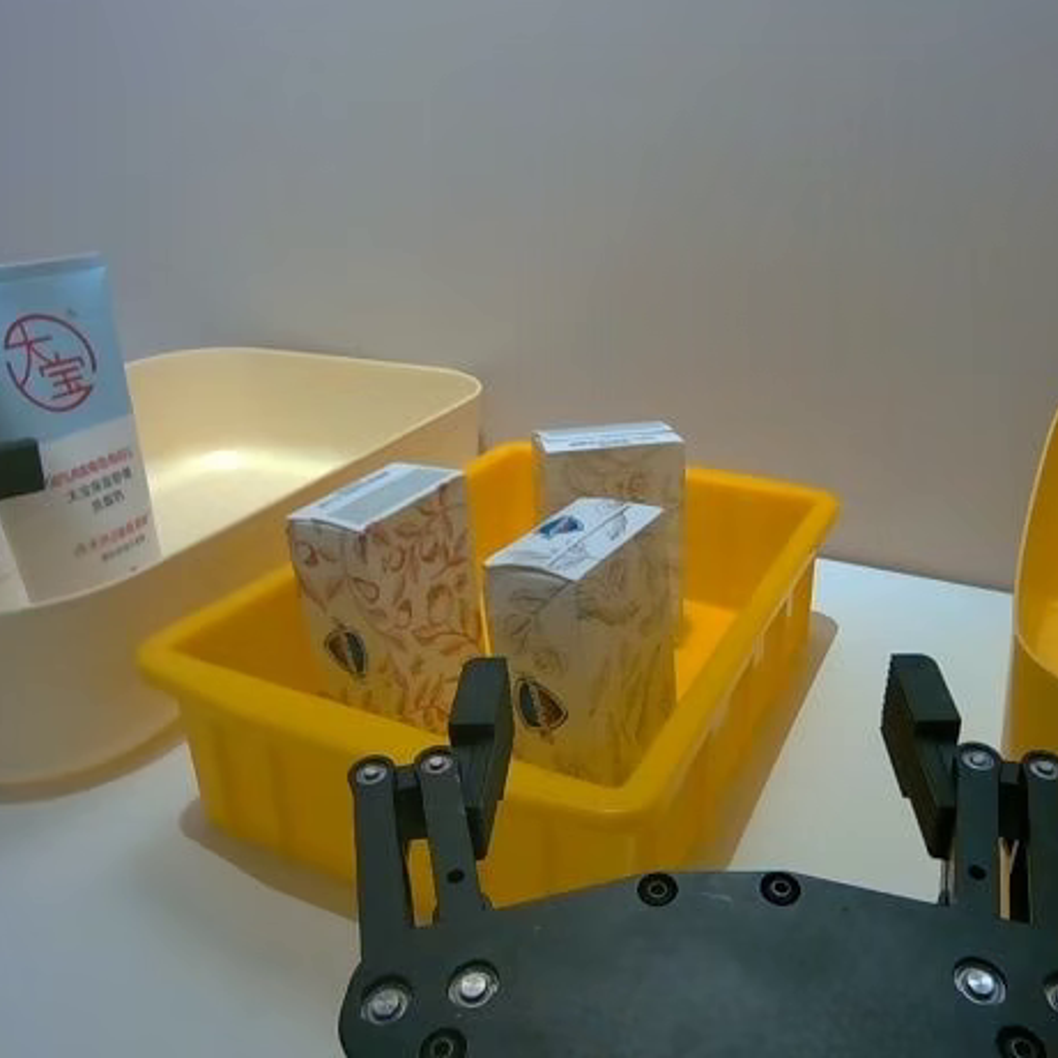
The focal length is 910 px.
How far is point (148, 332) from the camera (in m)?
0.691
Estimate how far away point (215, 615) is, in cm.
30.7
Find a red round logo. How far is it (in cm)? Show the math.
Location: (51, 362)
Edge pixels: (20, 390), (78, 331)
Span in the image = sqrt((78 - 20)^2 + (390 - 331)^2) = 83 px
Actual span: about 3.2 cm
Depth = focal length * actual span / span in the image = 910 * 3.2 / 83 = 35.1 cm
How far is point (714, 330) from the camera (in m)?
0.506
